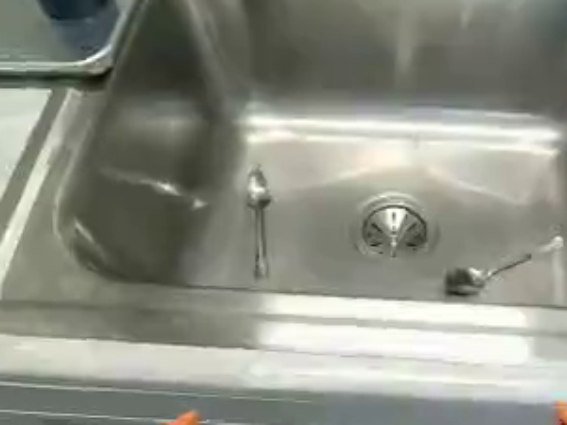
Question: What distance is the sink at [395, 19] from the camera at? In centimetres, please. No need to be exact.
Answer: 60 cm

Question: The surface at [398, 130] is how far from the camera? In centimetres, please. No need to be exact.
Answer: 66 cm

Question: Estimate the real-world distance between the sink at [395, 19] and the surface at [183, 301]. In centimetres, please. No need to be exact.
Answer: 44 cm

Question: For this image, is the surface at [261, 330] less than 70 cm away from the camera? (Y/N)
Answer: Y

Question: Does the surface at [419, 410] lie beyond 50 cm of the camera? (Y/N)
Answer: N

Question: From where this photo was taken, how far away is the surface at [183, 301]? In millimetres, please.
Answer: 341 mm

